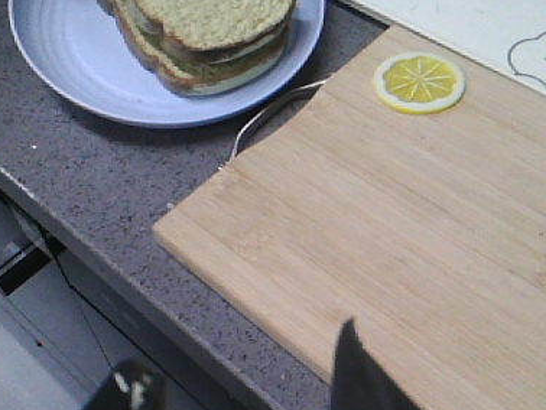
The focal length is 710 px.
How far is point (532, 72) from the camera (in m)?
0.486
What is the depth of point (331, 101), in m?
0.468
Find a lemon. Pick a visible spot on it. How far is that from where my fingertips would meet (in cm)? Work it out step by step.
Where the fingertips would meet: pixel (247, 407), depth ≈ 11.7 cm
Lemon: pixel (415, 81), depth ≈ 46.7 cm
Forward = object depth - fingertip depth = 46.7 - 11.7 = 35.0 cm
Right of the fingertips ≈ 11.9 cm
Down from the fingertips ≈ -11.8 cm
Total distance = √(forward² + right² + down²) = √(35.0² + 11.9² + (-11.8)²) = 38.8 cm
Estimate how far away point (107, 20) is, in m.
0.560
